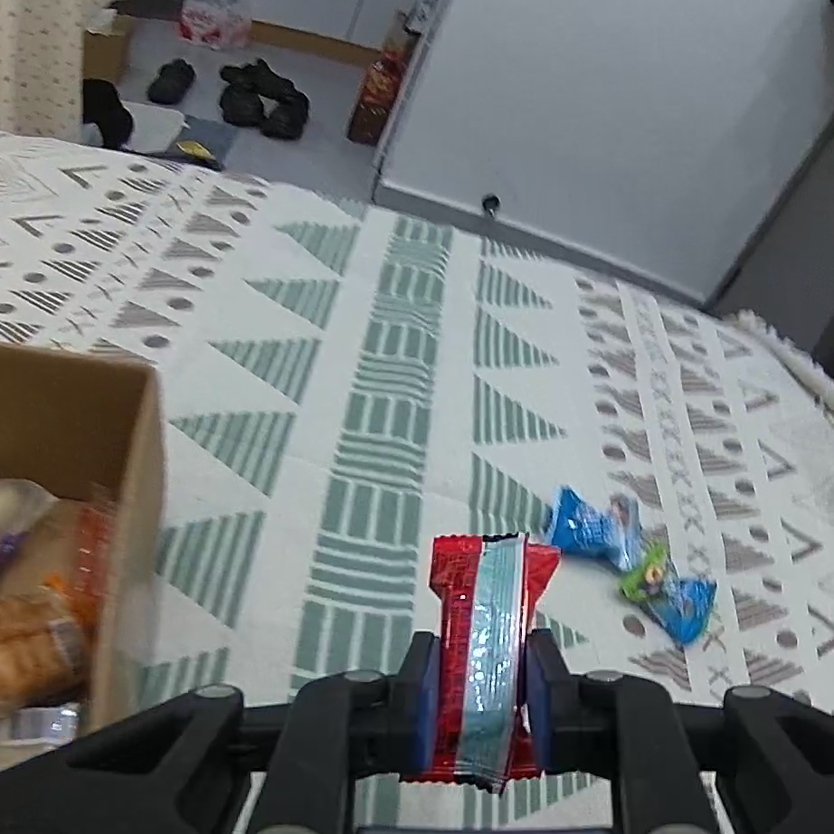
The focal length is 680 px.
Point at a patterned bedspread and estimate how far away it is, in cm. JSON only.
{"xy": [374, 382], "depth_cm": 43.6}
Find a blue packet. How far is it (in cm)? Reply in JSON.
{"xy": [580, 529], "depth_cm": 38.6}
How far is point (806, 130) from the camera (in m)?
1.313
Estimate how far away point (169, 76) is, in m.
1.501
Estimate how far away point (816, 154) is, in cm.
134.2
